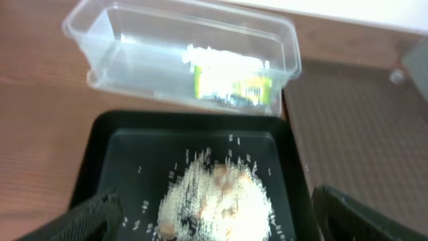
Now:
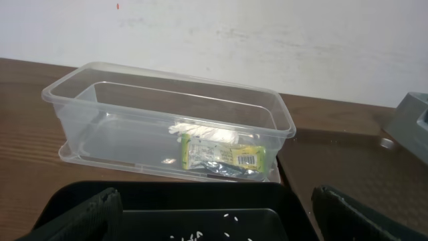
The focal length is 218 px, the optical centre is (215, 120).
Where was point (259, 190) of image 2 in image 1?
[261, 120]
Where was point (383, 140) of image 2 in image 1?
[393, 74]
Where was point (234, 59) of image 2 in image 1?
out of view
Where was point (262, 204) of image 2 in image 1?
[262, 130]
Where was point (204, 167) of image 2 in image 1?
[215, 98]
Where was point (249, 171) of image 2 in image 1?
[254, 103]
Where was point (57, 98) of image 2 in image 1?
[78, 34]
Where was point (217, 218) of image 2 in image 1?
[223, 140]
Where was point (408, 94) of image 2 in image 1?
out of view
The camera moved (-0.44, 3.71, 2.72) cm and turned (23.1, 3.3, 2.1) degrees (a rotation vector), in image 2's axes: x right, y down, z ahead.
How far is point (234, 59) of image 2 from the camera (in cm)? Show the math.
Match in image 1: out of view, so can't triangulate
Depth ≈ 57.9 cm
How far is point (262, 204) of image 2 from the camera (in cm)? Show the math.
Match in image 1: (262, 130)
Lens distortion: small
Corrected for the turn = (262, 130) rotated by (-23.1, -3.3, -2.1) degrees = (255, 223)
Shift in y = 223 − 204 = 19 px
Pixels from centre = 223 − 120 = 103 px
Depth = (focal length × move down − pixels from centre × move ahead) / shift = (218 × 3.71 − 103 × 2.72) / 19 = (808.78 − 280.16) / 19 = 528.62 / 19 = 27.8 cm
